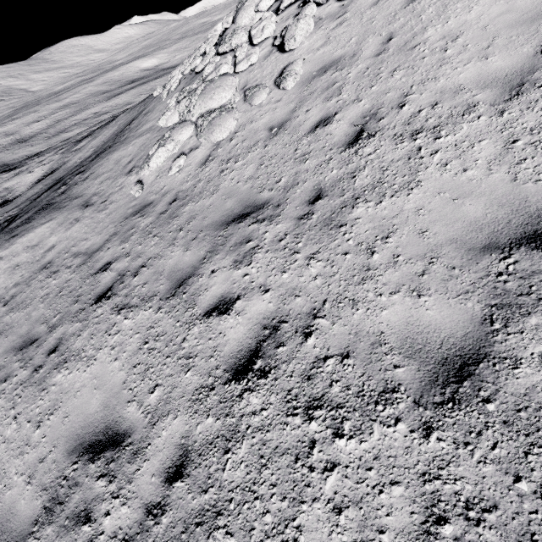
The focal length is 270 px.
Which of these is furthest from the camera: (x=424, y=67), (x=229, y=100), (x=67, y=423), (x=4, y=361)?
(x=229, y=100)

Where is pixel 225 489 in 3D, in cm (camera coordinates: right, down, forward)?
(-46, 223, 278)

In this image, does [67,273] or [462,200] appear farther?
[67,273]

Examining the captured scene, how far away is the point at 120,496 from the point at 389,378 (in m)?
3.41

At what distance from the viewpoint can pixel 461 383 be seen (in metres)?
2.42

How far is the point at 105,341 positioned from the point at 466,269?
5588 mm

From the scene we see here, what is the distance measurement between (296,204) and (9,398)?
6.56m

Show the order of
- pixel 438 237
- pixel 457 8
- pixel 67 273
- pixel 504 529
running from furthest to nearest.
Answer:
pixel 67 273
pixel 457 8
pixel 438 237
pixel 504 529

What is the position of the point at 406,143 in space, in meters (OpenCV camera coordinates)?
(2.10, -1.98, 4.21)

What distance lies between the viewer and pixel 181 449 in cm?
320

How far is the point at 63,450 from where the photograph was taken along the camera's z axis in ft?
13.0

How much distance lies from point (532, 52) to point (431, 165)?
230 cm

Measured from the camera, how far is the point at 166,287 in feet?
16.3

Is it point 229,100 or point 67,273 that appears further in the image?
point 229,100

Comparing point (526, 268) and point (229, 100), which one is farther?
point (229, 100)

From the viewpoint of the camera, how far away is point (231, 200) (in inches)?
225

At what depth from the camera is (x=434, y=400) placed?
2.44m

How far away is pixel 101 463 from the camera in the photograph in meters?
3.57

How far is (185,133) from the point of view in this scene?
8.44m

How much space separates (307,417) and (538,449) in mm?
1804

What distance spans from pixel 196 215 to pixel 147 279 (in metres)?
1.71

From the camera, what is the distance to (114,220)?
798 cm

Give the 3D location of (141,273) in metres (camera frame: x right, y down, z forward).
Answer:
(-2.71, 0.04, 5.66)
